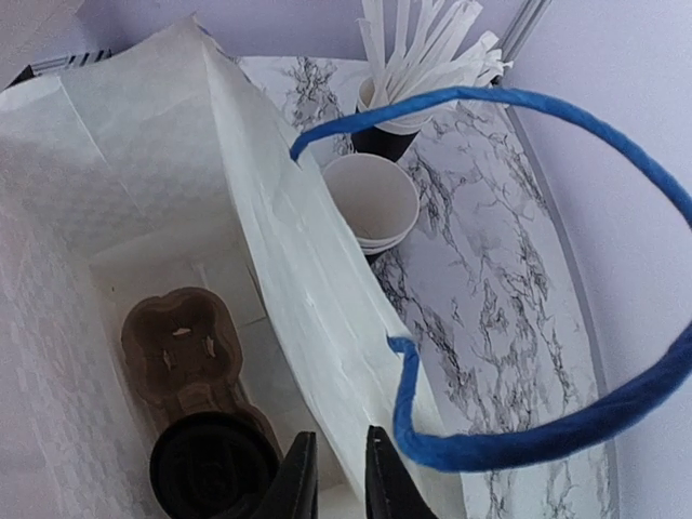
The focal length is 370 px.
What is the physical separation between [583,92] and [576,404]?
0.453 meters

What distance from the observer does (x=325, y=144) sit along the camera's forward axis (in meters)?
0.479

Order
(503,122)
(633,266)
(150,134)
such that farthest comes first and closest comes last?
1. (503,122)
2. (633,266)
3. (150,134)

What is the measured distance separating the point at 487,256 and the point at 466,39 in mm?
433

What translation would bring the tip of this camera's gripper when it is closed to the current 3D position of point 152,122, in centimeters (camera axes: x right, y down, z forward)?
(-11.0, -13.1, 9.9)

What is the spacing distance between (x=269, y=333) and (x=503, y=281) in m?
0.296

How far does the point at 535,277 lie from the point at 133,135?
1.596 feet

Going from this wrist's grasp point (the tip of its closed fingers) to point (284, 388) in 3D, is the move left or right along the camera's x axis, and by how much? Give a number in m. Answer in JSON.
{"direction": "left", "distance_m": 0.053}

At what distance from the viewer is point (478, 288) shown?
43.6 cm

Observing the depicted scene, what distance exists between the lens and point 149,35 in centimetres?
49.7

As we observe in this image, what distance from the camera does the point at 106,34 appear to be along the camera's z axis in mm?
468

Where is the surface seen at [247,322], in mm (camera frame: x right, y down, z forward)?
(-92, 67, 369)

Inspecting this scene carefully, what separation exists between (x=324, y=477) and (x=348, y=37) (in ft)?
2.131

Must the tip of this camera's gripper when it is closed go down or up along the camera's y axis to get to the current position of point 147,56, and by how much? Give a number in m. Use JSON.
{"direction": "up", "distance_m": 0.151}

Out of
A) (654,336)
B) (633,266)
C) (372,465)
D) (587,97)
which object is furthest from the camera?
(587,97)

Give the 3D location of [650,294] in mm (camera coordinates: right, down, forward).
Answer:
(404, 48, 362)

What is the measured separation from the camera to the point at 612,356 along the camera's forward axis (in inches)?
16.54

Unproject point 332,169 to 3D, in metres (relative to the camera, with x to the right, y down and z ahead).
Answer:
(-0.004, -0.075, 0.312)

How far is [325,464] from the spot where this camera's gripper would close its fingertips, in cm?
27.4

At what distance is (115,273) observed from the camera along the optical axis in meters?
0.325

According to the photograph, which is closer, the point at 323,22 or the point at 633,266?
the point at 633,266

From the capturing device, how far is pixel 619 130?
0.394 meters

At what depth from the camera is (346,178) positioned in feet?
1.112

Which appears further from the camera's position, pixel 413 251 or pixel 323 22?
pixel 323 22

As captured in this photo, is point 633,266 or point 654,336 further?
point 633,266

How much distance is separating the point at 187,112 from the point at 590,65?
558 mm

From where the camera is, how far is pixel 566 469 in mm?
359
